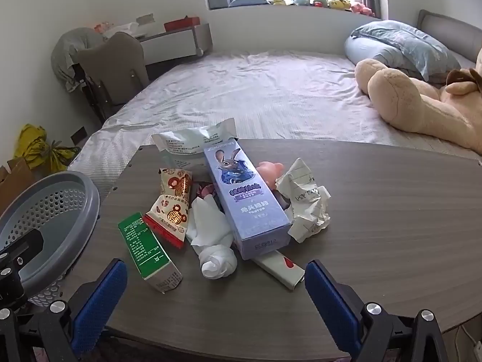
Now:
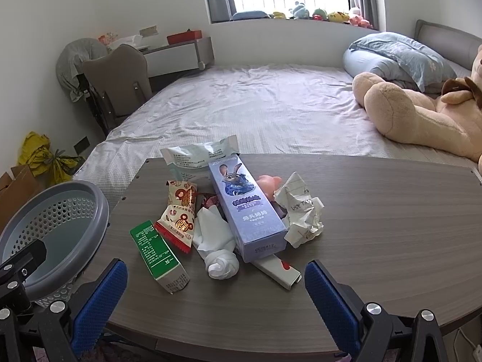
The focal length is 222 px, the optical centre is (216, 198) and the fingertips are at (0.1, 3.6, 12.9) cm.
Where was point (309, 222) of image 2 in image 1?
[315, 214]
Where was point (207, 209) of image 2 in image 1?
[202, 199]
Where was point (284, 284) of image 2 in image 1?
[287, 283]
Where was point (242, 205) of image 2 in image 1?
[241, 195]
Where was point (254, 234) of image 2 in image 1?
[253, 228]
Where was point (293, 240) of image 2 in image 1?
[297, 235]
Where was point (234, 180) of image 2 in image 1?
[231, 167]
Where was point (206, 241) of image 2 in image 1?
[200, 235]
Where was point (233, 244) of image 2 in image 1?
[230, 238]
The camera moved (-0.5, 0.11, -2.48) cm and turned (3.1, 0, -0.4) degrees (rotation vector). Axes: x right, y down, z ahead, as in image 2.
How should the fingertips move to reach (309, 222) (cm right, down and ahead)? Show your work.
In image 1: (315, 214)
Lens distortion: small
Without the rotation = (315, 214) rotated by (-3.1, 0, 0.4) degrees = (315, 227)
Disparity in x = 315 − 309 = 6 px, too small to triangulate
Depth ≈ 20.5 cm
Right of the camera ≈ 9.1 cm
Down from the camera ≈ 2.3 cm
Offset = (right, down, depth) − fingertips = (9.1, 2.3, 20.5) − (0.1, 3.6, 12.9) = (9.0, -1.3, 7.6) cm
Between the fingers? no
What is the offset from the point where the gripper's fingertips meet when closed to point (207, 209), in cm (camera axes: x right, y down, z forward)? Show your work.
In image 1: (202, 199)
Lens distortion: small
Without the rotation = (202, 199) rotated by (-3.1, 0, 0.4) degrees = (202, 211)
Disparity in x = 202 − 207 = -5 px, too small to triangulate
Depth ≈ 26.7 cm
Right of the camera = (x − centre x) × depth / focal length = (207 − 216) × 26.7 / 222 = -1.1 cm
Down from the camera = (y − centre y) × depth / focal length = (209 − 198) × 26.7 / 222 = 1.3 cm
Offset = (right, down, depth) − fingertips = (-1.1, 1.3, 26.7) − (0.1, 3.6, 12.9) = (-1.2, -2.3, 13.8) cm
Between the fingers? no
